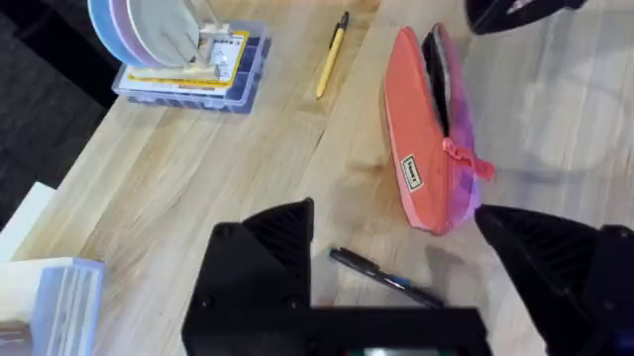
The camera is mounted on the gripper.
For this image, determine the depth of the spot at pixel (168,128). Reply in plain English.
The spot at pixel (168,128) appears at a camera distance of 502 millimeters.
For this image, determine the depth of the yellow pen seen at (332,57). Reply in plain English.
The yellow pen seen at (332,57) appears at a camera distance of 496 millimeters.
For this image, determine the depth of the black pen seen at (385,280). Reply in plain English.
The black pen seen at (385,280) appears at a camera distance of 380 millimeters.
